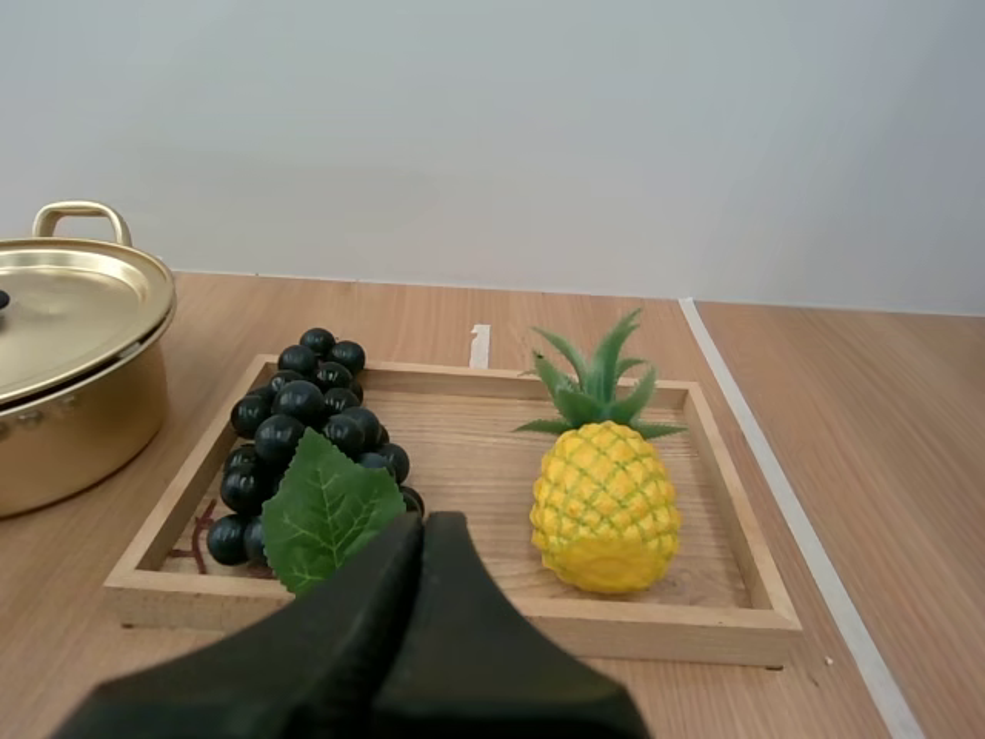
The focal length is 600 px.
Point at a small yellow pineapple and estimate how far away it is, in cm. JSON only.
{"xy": [605, 501], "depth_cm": 21.7}
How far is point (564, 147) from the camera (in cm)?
42.4
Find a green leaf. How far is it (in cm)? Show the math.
Location: (330, 507)
Edges: (263, 550), (363, 465)
Size in pixels = sqrt((363 - 263)^2 + (550 - 465)^2) = 131 px
Real size: about 4.5 cm
Distance from the camera = focal length * real size / size in pixels = 600 * 4.5 / 131 = 20.6 cm
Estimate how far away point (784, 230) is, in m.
0.456
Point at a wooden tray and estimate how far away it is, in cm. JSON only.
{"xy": [477, 496], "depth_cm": 28.9}
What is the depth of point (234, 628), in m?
0.233
